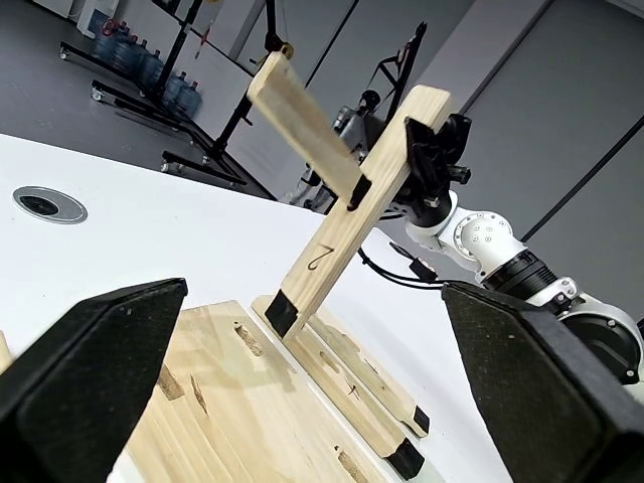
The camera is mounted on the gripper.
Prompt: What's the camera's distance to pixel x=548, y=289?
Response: About 30.9 cm

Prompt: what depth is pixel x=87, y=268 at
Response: About 27.1 cm

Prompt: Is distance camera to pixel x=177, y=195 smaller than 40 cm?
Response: No

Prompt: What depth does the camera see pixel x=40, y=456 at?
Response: About 4.5 cm

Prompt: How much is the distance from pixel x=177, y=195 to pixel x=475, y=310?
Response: About 49.7 cm

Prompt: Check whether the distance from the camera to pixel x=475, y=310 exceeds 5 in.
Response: No

